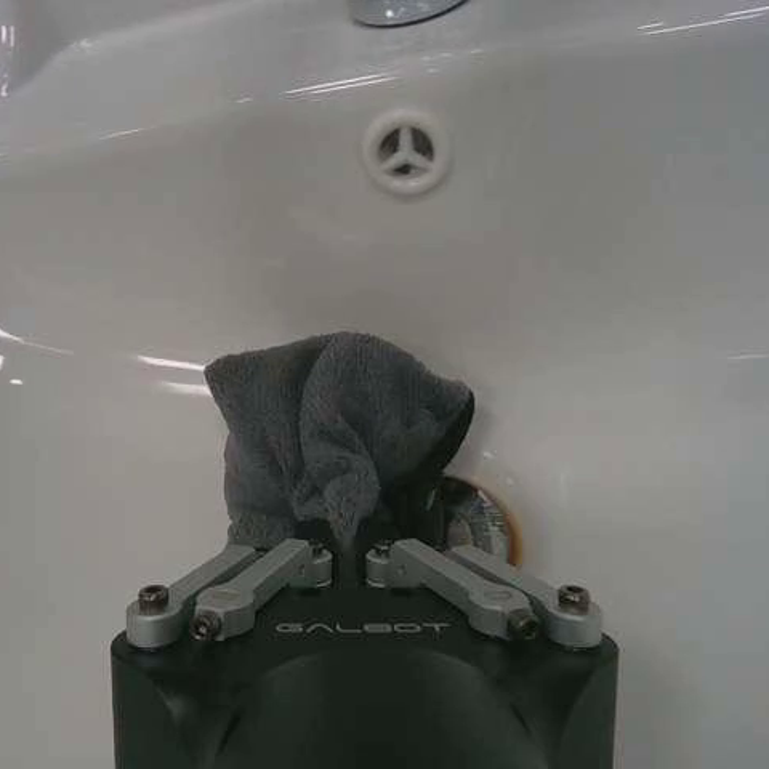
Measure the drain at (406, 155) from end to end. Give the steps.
True span ≈ 2.6 cm
Edges: (406, 111), (406, 194)
Span in the image = 194 − 111 = 83 px
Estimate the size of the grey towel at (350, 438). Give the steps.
True span ≈ 8.4 cm
Edges: (224, 457), (468, 422)
Span in the image = √((468 − 224)² + (457 − 422)²) = 246 px
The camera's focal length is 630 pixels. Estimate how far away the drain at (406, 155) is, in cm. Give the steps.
Distance = focal length × true span / span in the image = 630 × 2.6 / 83 = 19.7 cm
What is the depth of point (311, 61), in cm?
21.0
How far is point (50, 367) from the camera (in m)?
0.285
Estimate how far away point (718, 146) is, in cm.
17.2
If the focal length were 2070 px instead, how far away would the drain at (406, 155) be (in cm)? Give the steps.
Distance = focal length × true span / span in the image = 2070 × 2.6 / 83 = 64.8 cm
